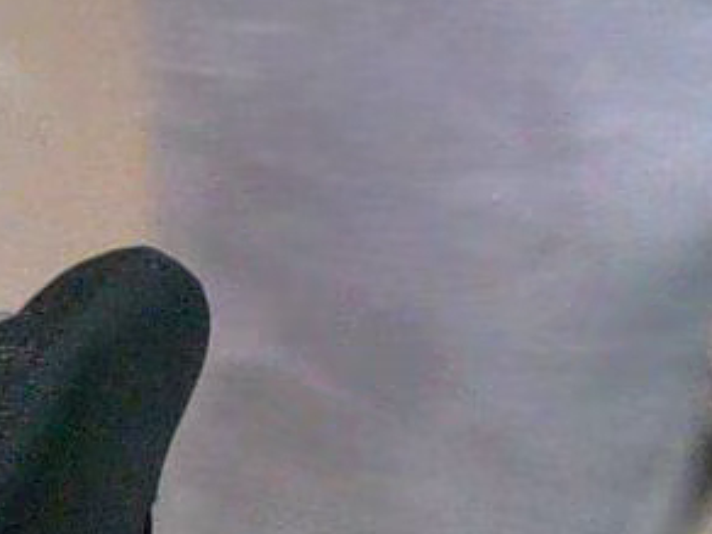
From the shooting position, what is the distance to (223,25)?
32.9cm

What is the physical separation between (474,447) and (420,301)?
5.6 centimetres

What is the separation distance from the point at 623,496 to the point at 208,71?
203 millimetres

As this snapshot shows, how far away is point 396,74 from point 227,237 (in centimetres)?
8.6

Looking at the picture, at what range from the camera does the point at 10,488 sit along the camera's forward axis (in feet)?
0.22

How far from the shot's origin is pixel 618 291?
301mm

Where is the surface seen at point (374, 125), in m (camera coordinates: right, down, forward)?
(0.006, -0.045, 0.318)

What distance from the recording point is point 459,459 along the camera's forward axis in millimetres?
352

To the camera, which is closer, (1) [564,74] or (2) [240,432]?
(1) [564,74]

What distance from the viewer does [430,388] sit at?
1.129ft

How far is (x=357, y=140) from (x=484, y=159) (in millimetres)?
42

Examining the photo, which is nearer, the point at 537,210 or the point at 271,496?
the point at 537,210

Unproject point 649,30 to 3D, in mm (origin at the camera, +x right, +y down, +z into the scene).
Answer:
(83, -67, 274)

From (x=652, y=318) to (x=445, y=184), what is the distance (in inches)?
3.02

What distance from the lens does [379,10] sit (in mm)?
307

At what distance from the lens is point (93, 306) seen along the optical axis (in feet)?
0.27

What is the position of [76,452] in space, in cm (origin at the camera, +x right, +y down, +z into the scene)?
(-2.0, 1.3, 7.3)

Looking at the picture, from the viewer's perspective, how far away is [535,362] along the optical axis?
0.32 meters

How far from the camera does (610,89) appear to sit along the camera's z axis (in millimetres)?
283

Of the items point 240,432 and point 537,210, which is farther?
point 240,432

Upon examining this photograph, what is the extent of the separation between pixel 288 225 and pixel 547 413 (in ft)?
0.35
